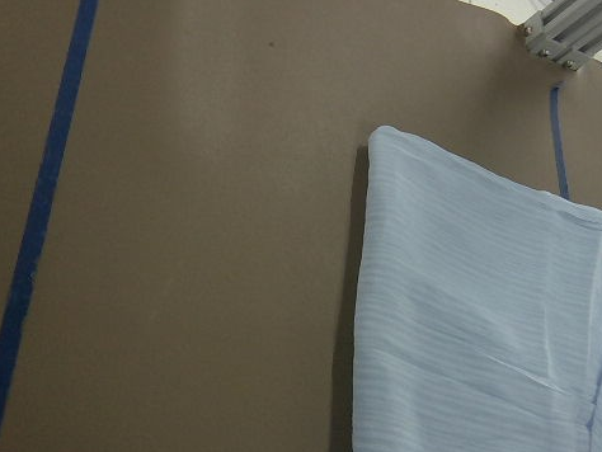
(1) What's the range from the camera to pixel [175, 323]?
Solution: The camera is 12.8 inches from pixel [175, 323].
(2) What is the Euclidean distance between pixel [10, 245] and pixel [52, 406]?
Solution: roughly 3.3 inches
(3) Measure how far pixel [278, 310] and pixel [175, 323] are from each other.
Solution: roughly 2.4 inches
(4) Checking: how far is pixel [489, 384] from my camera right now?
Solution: The depth is 15.6 inches.
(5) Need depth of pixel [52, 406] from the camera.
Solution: I'd say 11.3 inches.
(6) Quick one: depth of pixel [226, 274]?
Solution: Roughly 13.7 inches.
